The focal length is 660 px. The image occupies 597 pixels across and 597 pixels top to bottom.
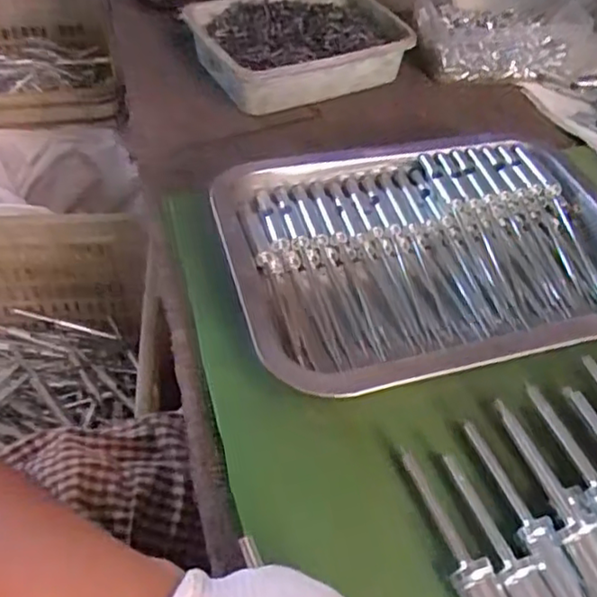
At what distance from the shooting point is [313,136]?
0.532 metres

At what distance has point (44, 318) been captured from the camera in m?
0.951

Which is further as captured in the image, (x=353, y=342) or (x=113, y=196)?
(x=113, y=196)

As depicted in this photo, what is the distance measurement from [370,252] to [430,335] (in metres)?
0.070

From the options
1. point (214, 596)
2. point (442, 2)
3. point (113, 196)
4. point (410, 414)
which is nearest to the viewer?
point (214, 596)

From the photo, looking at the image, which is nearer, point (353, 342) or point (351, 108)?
point (353, 342)

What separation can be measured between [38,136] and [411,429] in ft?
2.930

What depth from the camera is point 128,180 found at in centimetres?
100.4

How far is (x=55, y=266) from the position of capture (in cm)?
90.2

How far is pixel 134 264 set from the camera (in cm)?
91.3

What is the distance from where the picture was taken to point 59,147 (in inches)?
40.29

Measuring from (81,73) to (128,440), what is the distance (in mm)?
955

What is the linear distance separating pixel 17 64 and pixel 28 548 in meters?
1.177

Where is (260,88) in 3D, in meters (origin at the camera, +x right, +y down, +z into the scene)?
(-0.029, -0.163, 0.505)

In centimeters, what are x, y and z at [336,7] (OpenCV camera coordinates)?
(3.5, -27.3, 60.2)

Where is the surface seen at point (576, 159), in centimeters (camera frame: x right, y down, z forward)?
(22.0, -10.9, 50.3)

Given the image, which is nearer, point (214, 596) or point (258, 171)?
point (214, 596)

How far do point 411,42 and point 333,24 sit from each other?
7.1 centimetres

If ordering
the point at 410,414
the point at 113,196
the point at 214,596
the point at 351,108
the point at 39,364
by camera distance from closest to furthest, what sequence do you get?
the point at 214,596 < the point at 410,414 < the point at 351,108 < the point at 39,364 < the point at 113,196

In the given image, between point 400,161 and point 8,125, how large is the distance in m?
0.784

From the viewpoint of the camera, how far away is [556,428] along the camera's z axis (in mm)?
328

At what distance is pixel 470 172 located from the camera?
445 millimetres

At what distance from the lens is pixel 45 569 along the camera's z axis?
0.251m
